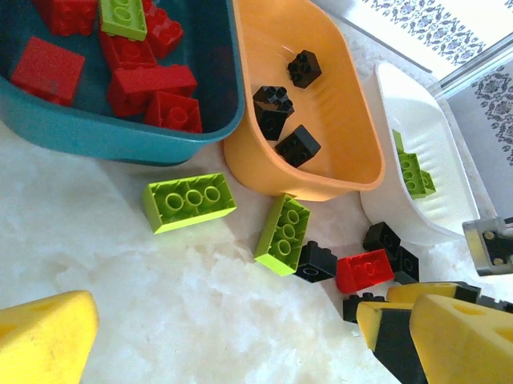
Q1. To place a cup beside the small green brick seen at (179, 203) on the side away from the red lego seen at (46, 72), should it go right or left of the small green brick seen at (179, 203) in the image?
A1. Right

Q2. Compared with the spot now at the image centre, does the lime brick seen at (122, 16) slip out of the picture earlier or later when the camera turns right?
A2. Earlier

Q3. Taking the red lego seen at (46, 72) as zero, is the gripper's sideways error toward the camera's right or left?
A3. Right

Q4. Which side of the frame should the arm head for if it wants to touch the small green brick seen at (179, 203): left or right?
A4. Left

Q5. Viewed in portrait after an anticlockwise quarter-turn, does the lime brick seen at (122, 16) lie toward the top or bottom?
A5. Bottom

